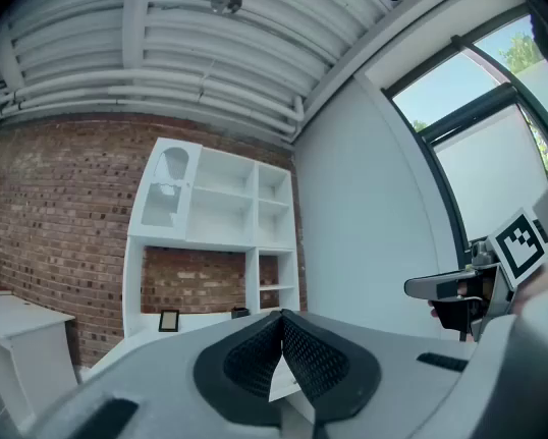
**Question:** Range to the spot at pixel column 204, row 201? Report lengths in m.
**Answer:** 0.99 m

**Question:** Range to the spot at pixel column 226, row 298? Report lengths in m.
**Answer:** 0.98 m

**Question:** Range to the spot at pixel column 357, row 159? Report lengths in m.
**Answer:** 1.07 m

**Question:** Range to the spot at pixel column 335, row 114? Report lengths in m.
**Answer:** 1.30 m

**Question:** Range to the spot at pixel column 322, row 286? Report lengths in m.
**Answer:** 1.17 m

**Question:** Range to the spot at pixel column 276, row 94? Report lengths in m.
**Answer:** 1.47 m

